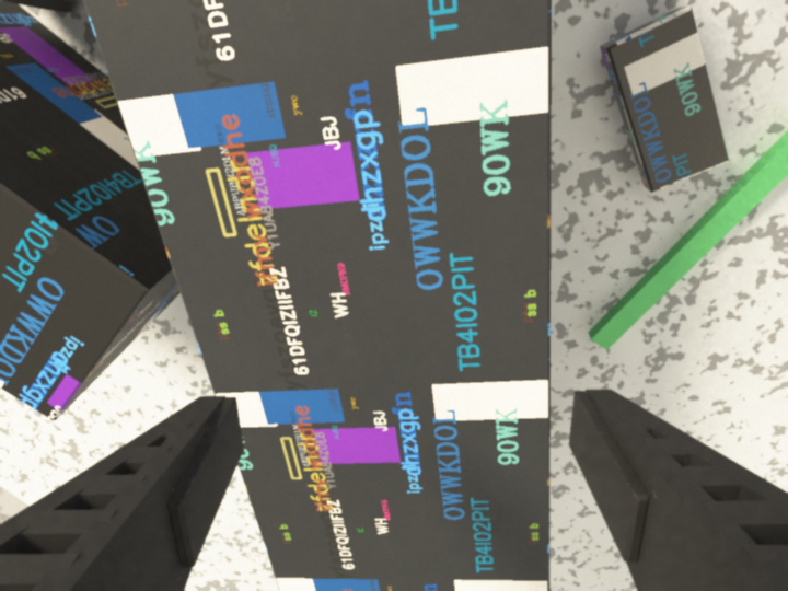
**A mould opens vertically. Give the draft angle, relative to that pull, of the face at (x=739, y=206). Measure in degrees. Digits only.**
90

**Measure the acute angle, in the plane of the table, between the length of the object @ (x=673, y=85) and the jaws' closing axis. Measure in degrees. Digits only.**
65

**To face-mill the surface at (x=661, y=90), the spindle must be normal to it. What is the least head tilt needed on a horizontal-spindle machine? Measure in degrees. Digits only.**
90

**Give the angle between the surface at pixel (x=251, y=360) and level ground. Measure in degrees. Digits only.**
0

